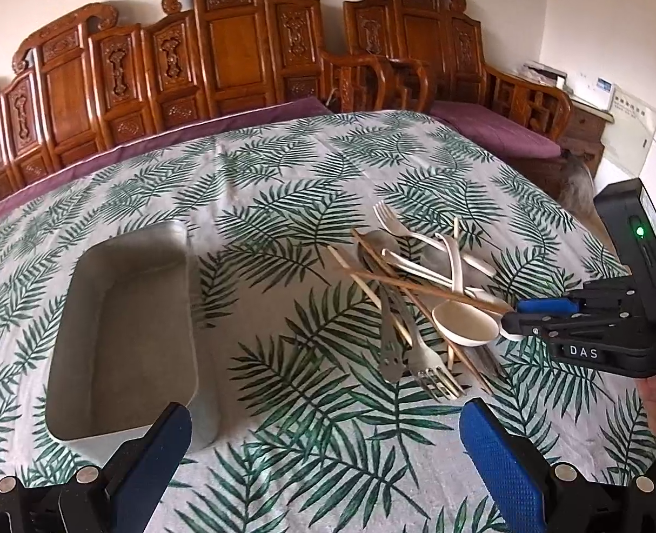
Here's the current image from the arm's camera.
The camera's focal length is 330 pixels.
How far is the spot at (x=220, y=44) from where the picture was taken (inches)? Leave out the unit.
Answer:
40.8
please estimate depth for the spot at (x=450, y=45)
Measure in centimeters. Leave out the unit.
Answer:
125.1
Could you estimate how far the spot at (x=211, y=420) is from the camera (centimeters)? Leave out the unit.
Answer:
18.6
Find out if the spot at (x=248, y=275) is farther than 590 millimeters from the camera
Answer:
no
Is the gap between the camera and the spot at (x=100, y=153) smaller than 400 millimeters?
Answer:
no
